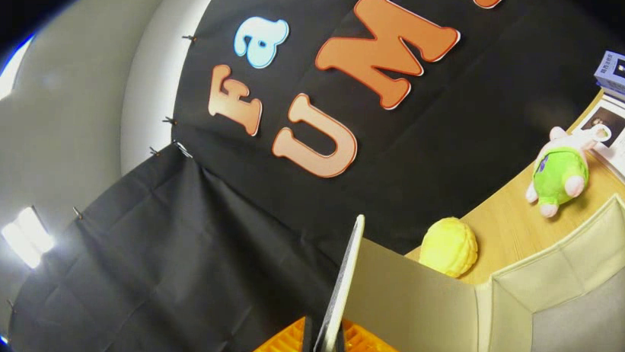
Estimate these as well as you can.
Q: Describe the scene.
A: A tilted view shows a wooden surface with a plush toy in green, a round yellow object and an open beige bin. Behind it hangs a black cloth with large orange and light blue letters. Orange gripper parts show at the bottom edge.
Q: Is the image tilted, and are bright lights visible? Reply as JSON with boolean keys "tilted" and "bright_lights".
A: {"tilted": true, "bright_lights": true}
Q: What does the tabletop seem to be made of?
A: It seems to be made of light wood or a wood-look laminate.
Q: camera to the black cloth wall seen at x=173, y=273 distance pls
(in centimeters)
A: 81.9 centimeters.
